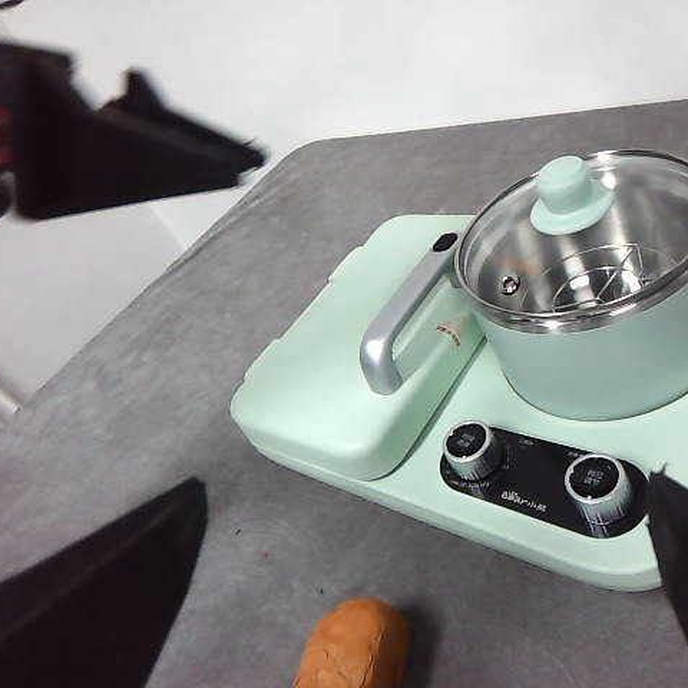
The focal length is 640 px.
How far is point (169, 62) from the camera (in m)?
1.132
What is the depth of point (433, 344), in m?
0.459
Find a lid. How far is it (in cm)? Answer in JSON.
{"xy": [601, 235], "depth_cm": 37.9}
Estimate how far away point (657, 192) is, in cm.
39.5
